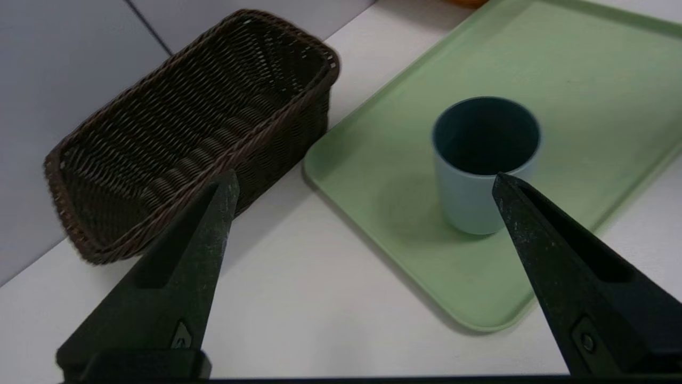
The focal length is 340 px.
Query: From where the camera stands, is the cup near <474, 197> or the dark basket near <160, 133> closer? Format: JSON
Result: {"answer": "cup"}
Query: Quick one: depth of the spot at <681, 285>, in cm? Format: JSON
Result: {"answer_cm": 24.4}
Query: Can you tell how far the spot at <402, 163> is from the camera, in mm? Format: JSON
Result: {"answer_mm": 365}
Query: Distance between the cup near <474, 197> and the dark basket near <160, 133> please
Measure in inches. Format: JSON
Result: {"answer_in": 14.9}
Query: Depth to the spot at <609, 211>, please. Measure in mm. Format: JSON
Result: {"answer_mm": 282}
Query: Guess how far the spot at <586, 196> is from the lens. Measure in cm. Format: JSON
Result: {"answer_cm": 29.3}
